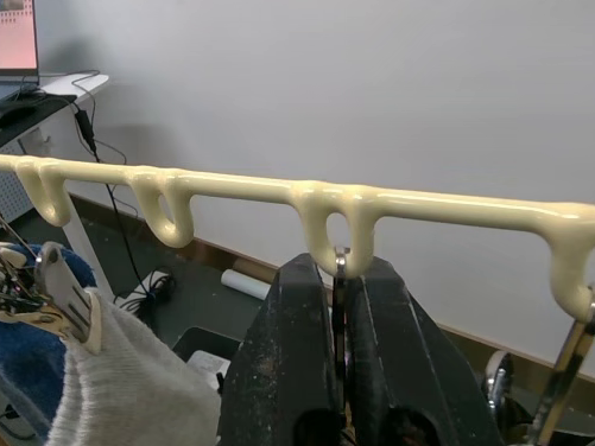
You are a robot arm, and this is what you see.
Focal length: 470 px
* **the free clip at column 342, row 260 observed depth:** 83 millimeters
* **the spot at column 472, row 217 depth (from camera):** 72 millimeters
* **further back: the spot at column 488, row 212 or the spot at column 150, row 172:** the spot at column 150, row 172
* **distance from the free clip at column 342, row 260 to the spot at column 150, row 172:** 42 millimeters
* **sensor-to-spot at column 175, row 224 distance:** 94 millimeters
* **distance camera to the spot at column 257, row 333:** 70 millimeters
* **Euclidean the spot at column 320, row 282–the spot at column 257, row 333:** 15 millimeters
